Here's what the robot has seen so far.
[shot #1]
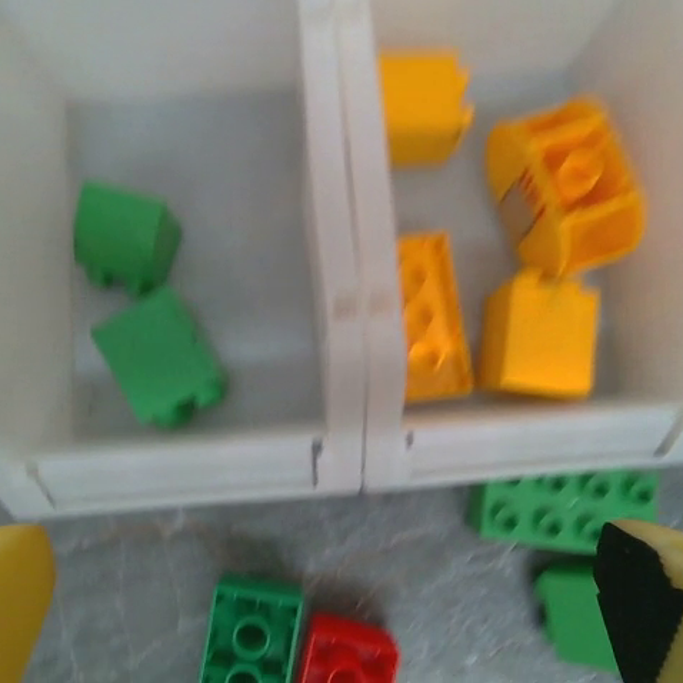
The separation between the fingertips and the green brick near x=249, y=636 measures thirteen centimetres.
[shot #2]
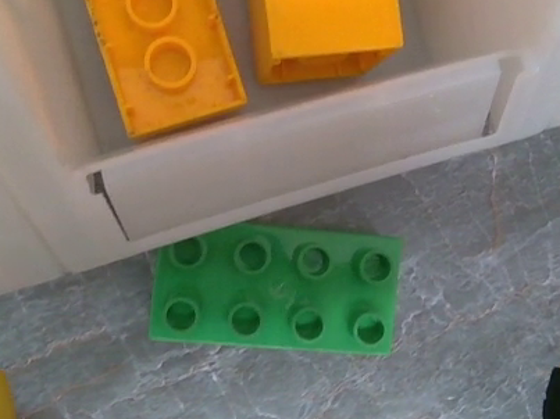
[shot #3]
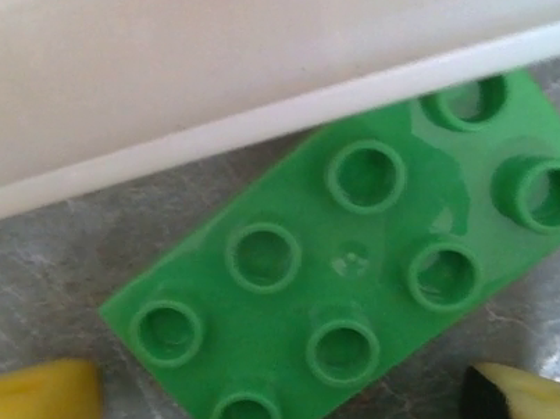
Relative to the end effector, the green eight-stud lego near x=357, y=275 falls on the right.
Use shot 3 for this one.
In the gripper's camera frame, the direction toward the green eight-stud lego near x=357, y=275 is up.
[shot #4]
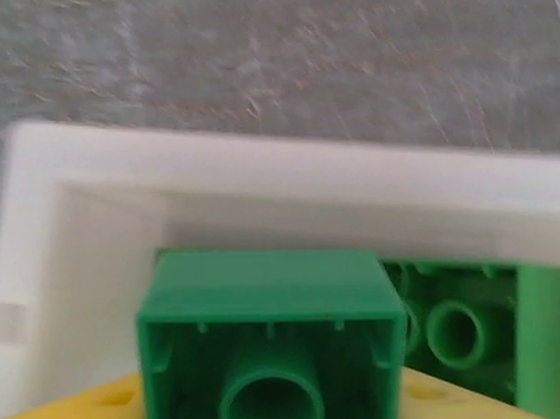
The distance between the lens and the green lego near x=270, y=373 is seven centimetres.
